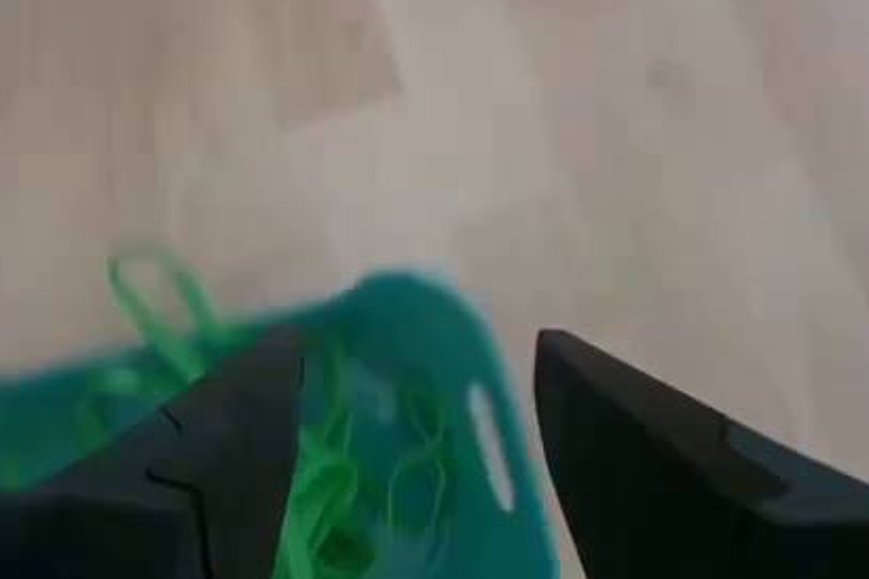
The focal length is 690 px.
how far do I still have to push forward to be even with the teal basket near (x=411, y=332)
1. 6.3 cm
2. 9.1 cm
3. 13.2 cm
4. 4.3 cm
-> 2
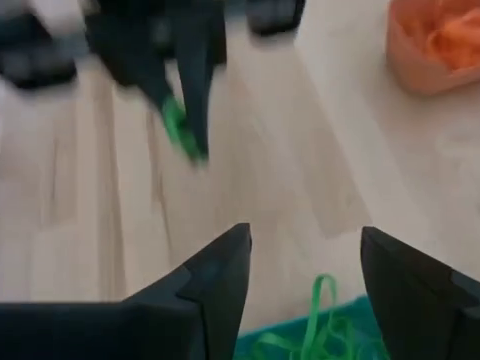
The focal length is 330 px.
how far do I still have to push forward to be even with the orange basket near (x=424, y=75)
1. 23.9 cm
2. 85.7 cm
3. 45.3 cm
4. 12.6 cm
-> 1
